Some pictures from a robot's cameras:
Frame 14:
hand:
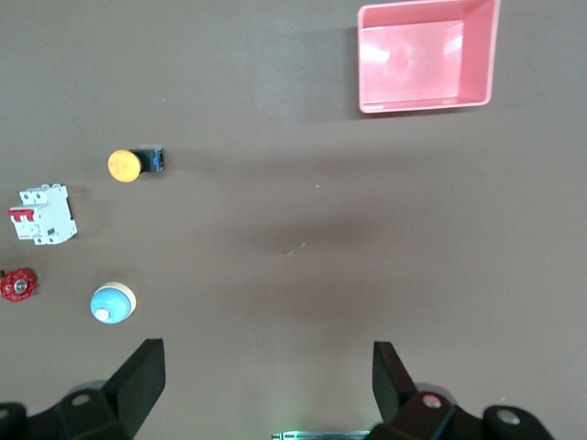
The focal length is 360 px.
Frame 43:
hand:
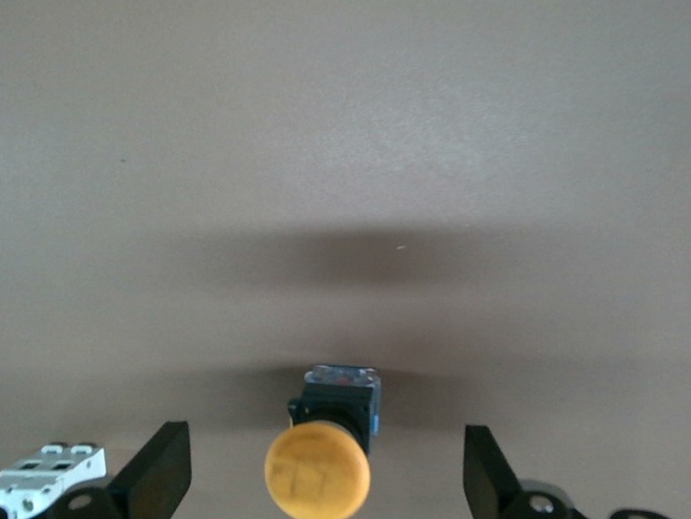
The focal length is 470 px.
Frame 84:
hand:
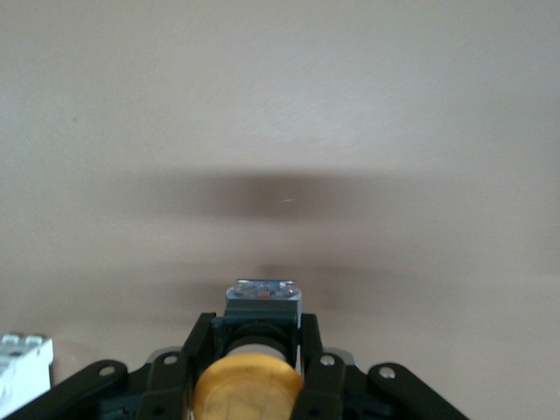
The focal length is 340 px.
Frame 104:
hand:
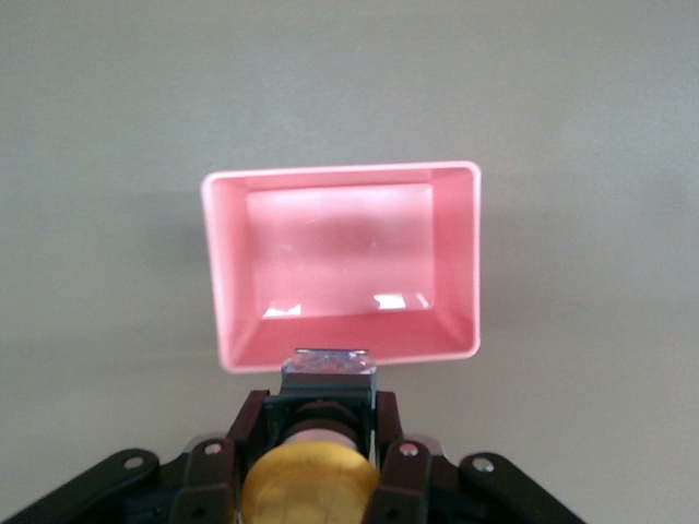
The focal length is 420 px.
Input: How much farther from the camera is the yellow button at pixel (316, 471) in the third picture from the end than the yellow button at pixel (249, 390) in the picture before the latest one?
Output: 59 mm
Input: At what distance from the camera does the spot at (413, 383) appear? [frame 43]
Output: 237 mm
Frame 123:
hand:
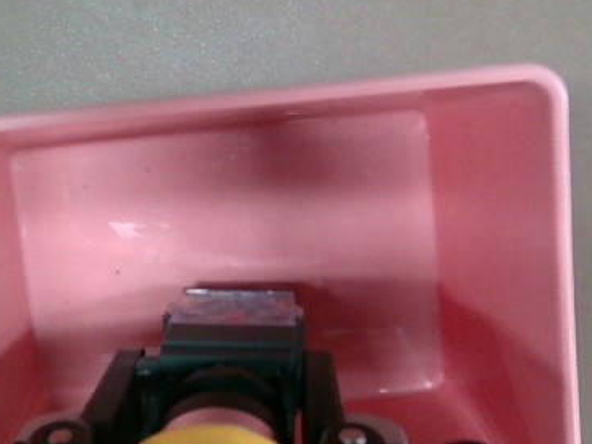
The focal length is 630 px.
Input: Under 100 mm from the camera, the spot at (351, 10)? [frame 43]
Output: no
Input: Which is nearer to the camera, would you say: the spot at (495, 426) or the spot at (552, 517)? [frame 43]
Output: the spot at (552, 517)
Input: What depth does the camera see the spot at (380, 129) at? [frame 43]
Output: 224 mm
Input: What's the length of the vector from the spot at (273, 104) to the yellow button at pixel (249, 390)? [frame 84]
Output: 160 mm
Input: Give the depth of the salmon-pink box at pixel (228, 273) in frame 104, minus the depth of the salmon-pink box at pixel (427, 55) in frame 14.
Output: -205 mm
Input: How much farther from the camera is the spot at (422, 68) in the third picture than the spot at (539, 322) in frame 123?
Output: 56 mm
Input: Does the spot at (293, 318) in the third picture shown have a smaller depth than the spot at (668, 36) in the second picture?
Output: yes
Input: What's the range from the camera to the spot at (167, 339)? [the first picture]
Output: 594 mm
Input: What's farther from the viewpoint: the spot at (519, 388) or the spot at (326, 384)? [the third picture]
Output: the spot at (519, 388)
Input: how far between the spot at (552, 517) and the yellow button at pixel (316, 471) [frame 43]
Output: 89 mm
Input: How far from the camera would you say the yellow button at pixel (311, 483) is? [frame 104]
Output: 106 mm
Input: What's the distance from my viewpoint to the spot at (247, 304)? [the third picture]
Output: 151 mm
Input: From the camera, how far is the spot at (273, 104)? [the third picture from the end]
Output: 209 mm
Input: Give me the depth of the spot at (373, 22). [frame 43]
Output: 218 mm
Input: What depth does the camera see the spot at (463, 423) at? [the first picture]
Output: 102 mm
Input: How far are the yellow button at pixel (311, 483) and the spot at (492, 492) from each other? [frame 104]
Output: 44 mm
